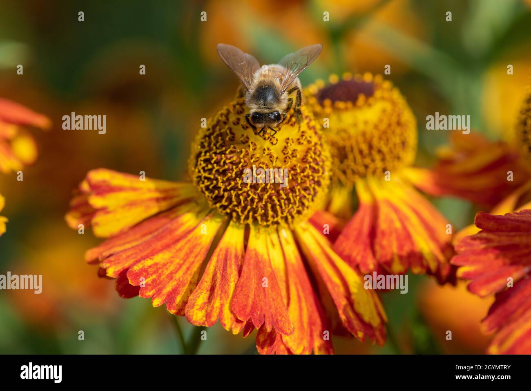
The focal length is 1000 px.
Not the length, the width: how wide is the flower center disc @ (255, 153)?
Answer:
0.015 m
